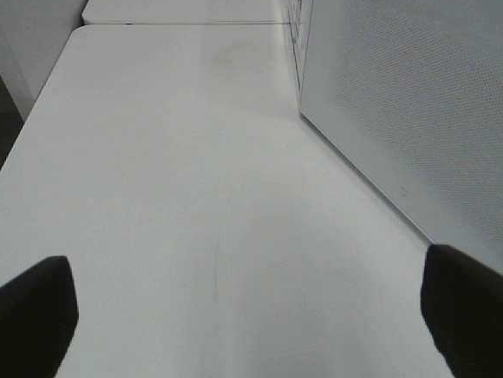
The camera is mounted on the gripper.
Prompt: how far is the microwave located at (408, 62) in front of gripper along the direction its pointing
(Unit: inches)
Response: 10.1 inches

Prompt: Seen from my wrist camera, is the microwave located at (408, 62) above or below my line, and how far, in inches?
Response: 1.0 inches up

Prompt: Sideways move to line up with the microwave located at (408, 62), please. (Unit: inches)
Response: 5.5 inches right

